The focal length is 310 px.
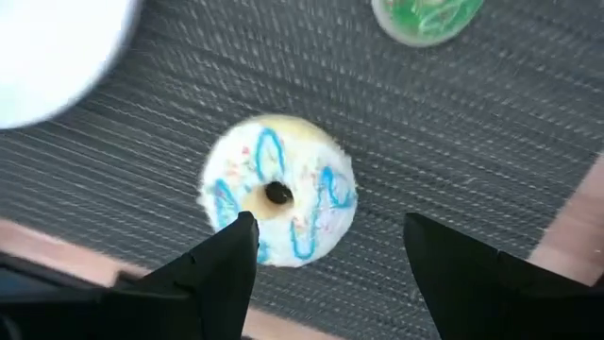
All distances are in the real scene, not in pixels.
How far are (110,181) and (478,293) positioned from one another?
0.204 m

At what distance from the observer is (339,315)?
0.678 ft

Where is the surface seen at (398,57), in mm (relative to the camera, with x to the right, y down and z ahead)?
(48, -59, 157)

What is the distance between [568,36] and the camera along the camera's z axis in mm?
147

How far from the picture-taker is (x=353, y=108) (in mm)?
166

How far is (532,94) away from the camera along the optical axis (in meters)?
0.156

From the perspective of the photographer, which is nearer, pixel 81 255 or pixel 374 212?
pixel 374 212

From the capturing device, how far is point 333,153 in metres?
0.148

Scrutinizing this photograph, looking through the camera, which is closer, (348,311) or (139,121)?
(139,121)

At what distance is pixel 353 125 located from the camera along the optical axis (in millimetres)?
169

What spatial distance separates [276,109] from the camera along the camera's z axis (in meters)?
0.170

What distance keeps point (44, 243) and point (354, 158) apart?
21.9cm

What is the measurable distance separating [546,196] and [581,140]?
34 millimetres

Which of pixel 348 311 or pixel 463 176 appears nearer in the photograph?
pixel 463 176

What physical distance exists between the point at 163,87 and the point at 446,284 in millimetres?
166

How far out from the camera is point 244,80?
0.547 feet

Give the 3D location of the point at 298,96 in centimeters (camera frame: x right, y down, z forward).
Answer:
(-0.3, -4.1, 16.7)
